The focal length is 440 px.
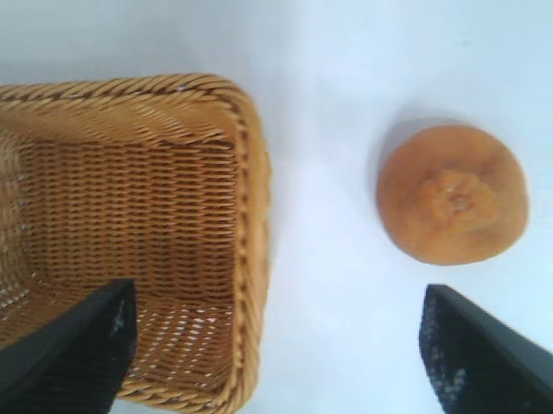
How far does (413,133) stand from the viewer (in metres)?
0.29

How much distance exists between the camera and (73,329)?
8.9 centimetres

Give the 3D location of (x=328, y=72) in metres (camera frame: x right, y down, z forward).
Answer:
(0.034, -0.085, 0.302)

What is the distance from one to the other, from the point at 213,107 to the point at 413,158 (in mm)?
115

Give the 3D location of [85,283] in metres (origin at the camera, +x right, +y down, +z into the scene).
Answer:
(-0.158, 0.070, 0.362)

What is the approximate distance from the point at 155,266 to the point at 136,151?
0.294 feet

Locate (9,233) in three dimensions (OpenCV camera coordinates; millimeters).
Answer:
(-226, 30, 374)

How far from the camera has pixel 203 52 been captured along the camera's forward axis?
32.6 centimetres

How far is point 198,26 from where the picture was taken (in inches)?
12.82

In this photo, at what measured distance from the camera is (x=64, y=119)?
0.30m

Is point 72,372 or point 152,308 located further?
point 152,308

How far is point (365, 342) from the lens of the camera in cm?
30.7

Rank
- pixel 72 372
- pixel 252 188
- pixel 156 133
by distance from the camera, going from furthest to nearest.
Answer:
pixel 156 133 > pixel 252 188 > pixel 72 372

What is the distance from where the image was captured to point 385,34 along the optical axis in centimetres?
29.1

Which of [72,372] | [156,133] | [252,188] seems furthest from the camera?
[156,133]

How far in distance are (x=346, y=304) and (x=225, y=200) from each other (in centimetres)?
11.3

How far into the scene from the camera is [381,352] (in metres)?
0.30

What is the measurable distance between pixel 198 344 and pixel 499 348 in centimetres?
23.9

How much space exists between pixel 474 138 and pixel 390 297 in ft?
0.38

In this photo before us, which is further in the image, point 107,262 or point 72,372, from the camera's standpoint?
point 107,262

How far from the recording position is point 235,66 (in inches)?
12.58

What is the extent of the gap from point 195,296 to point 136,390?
8.3 cm
